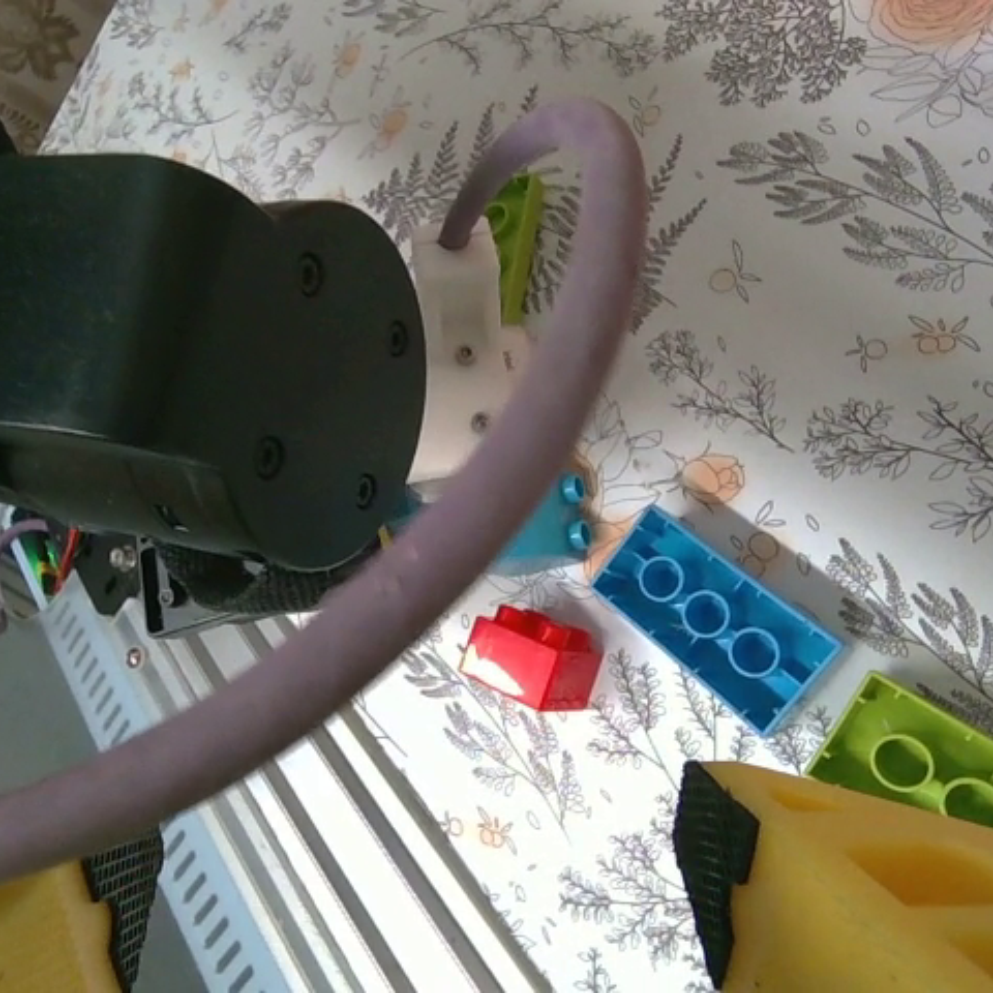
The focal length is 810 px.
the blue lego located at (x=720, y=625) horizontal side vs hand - Right
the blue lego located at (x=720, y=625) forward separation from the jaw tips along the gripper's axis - 11.6 cm
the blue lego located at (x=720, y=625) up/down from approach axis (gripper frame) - 5.4 cm down
